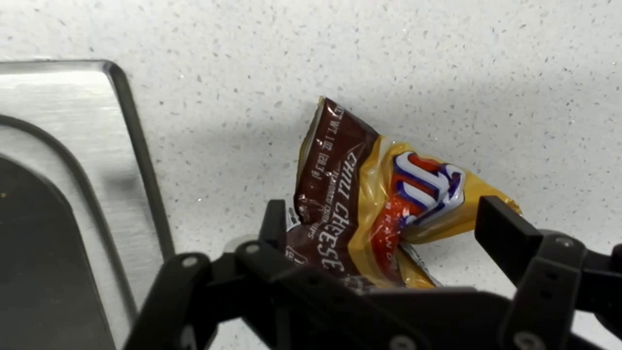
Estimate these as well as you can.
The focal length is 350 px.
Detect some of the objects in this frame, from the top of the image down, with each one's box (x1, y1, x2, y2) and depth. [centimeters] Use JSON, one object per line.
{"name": "stainless steel sink", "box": [0, 61, 173, 348], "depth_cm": 18.5}
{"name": "brown yellow chip bag", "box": [282, 98, 519, 290], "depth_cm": 18.5}

